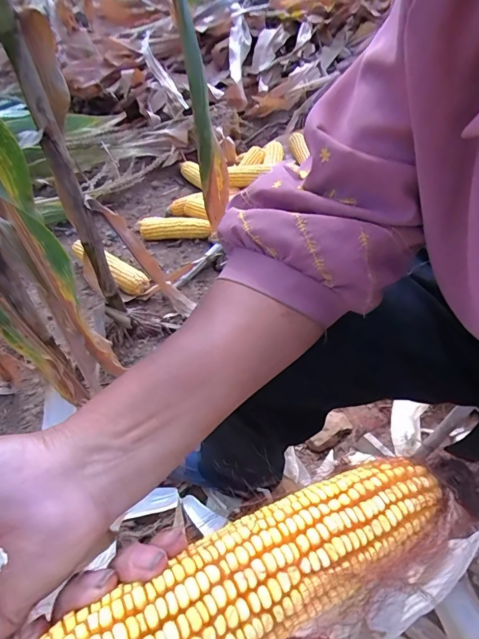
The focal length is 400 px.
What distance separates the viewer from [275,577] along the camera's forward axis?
169 mm

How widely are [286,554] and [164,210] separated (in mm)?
1074

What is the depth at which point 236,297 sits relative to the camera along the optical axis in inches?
9.77

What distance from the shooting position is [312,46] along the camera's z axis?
158.0 centimetres

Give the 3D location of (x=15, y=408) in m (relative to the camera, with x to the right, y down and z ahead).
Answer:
(-0.422, 0.167, 0.745)

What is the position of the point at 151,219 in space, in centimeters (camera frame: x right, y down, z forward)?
(-23.9, -27.2, 107.6)

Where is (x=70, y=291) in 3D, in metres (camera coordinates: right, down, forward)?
(-0.237, -0.039, 0.556)

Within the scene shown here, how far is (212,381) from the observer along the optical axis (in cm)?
21.9

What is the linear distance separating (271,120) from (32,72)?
3.673ft

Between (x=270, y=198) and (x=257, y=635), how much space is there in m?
0.23

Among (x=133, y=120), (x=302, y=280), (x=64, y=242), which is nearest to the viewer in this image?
(x=302, y=280)

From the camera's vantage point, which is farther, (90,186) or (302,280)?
(90,186)

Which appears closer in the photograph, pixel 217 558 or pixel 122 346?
pixel 217 558

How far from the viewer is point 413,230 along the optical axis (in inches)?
9.54

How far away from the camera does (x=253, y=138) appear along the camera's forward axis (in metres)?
1.41

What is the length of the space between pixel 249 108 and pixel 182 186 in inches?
15.21

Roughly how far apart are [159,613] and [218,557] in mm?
31

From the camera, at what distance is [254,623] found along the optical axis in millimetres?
161

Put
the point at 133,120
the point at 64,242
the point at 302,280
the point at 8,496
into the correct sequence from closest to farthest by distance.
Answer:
the point at 8,496
the point at 302,280
the point at 64,242
the point at 133,120

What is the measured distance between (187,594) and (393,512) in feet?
0.34

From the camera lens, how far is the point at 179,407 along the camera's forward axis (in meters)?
0.20

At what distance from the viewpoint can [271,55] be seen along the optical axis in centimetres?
152.9

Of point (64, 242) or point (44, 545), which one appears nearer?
point (44, 545)
